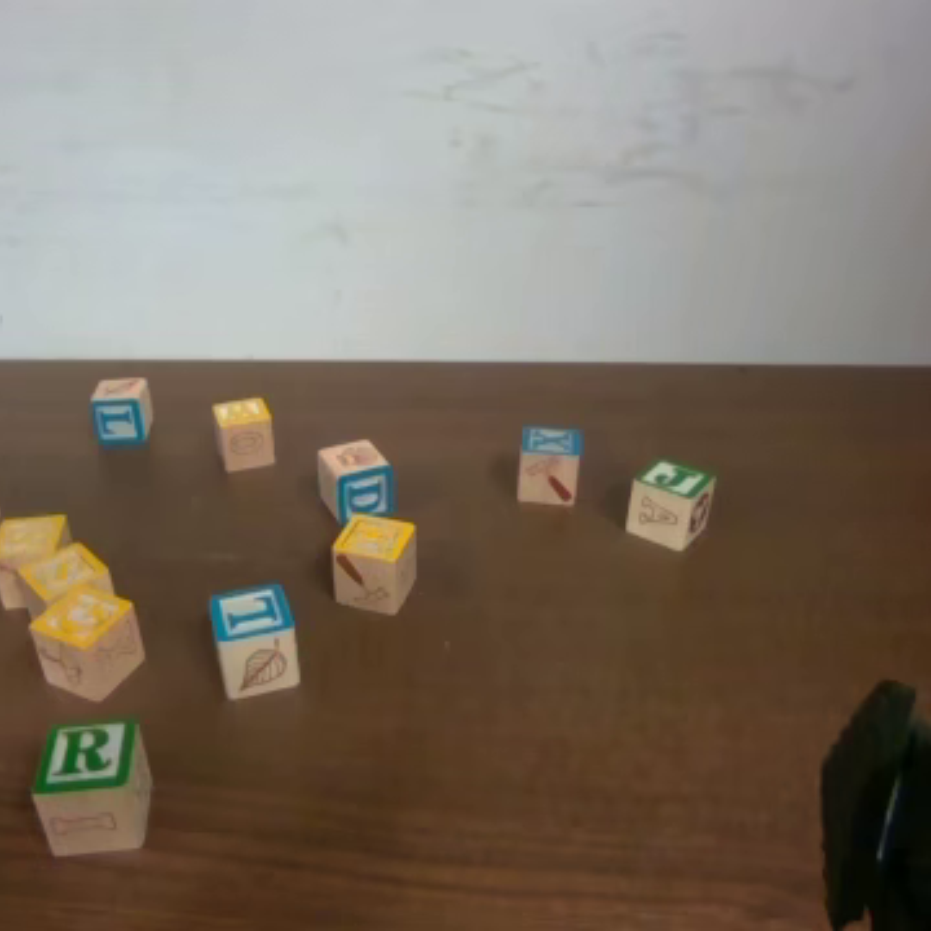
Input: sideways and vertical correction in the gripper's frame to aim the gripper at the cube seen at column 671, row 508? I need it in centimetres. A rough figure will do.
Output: 16 right, 12 down
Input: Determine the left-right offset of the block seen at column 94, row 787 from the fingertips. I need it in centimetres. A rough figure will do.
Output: 8 left
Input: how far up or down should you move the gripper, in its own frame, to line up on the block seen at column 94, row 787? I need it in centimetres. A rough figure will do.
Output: 13 down
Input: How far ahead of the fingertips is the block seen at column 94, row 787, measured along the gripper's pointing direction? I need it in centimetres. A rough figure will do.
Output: 13
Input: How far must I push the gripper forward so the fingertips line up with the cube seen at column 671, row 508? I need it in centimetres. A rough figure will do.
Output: 30
